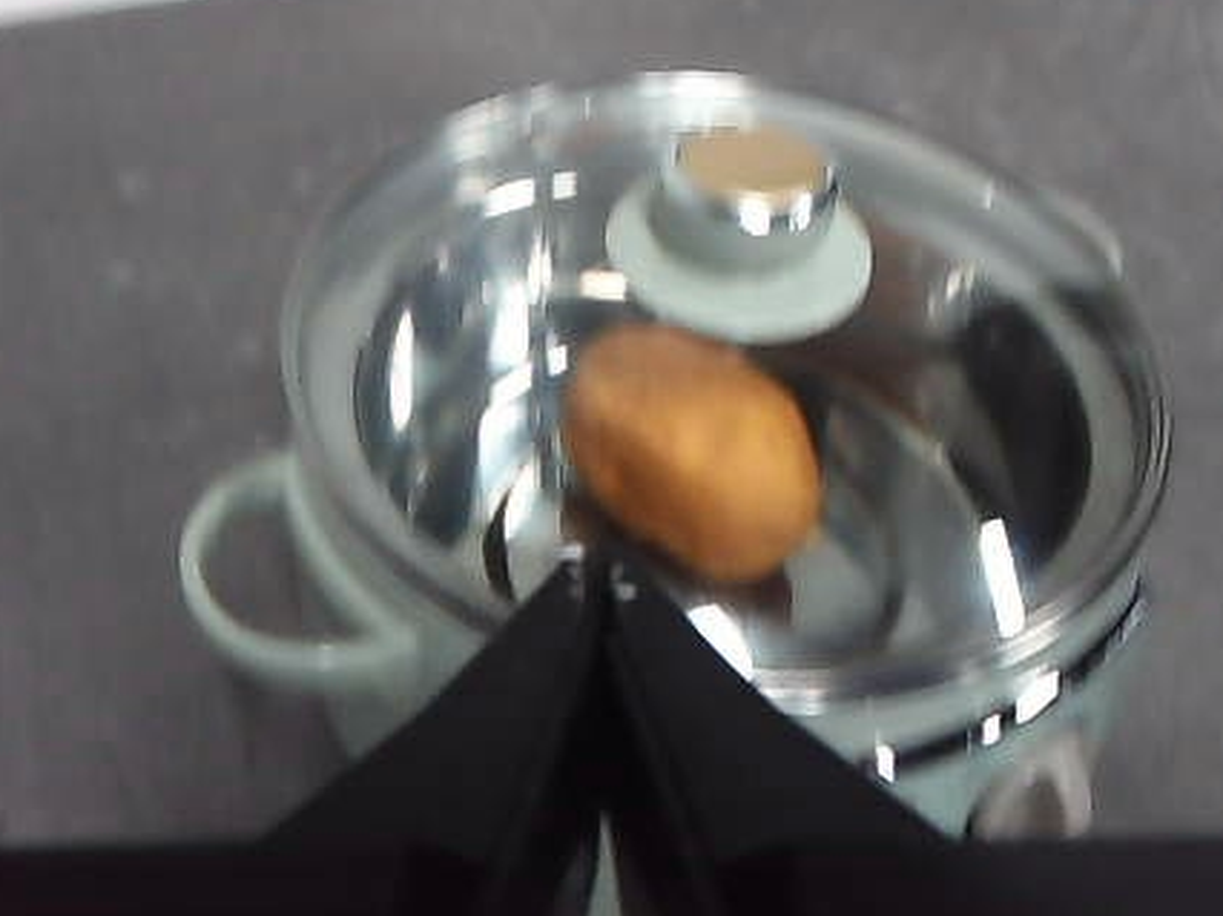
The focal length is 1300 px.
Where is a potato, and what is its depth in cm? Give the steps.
Pixel: (687, 443)
Endpoints: (580, 360), (806, 537)
Apparent size = sqrt((806 - 580)^2 + (537 - 360)^2) = 287 px
Physical size: about 8.6 cm
Depth = focal length * physical size / apparent size = 1300 * 8.6 / 287 = 39.0 cm
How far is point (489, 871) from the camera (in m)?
0.07
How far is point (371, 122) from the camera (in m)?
0.68
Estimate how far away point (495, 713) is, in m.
0.10
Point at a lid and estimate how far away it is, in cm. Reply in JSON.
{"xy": [943, 320], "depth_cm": 42.4}
